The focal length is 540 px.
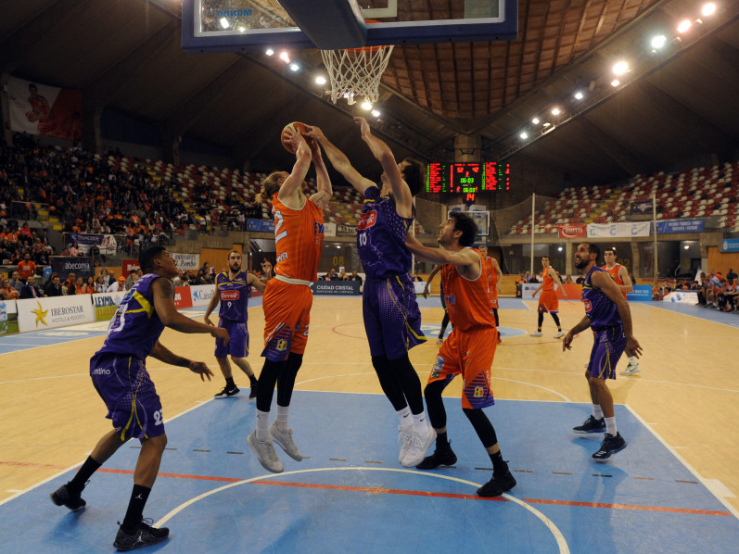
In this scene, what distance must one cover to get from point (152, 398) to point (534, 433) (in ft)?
12.4

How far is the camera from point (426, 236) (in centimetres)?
3868

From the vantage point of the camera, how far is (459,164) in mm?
31541

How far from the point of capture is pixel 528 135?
34790mm

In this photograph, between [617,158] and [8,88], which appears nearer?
[8,88]

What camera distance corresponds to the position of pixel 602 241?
3330 centimetres

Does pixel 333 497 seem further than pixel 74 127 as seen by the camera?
No

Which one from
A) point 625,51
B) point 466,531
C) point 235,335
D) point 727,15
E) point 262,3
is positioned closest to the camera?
point 466,531

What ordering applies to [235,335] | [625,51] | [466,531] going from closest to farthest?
[466,531]
[235,335]
[625,51]

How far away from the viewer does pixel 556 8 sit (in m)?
21.0

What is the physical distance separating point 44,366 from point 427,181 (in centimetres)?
2859

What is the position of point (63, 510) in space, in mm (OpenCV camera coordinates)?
(-2093, 1601, 3620)

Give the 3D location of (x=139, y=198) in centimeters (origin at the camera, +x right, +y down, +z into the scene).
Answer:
(-1146, -390, 2645)

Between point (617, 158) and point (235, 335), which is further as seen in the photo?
point (617, 158)

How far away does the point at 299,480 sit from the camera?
4166 millimetres

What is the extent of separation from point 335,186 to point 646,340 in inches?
1303

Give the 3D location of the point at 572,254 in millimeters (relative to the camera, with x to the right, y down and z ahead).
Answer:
(13151, -1471, 34937)

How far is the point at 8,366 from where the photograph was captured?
897 centimetres

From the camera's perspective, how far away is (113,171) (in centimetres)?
2661

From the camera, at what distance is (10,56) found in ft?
72.9

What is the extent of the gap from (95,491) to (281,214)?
2472 millimetres

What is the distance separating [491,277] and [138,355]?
774 cm

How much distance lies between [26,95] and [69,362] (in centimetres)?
2106
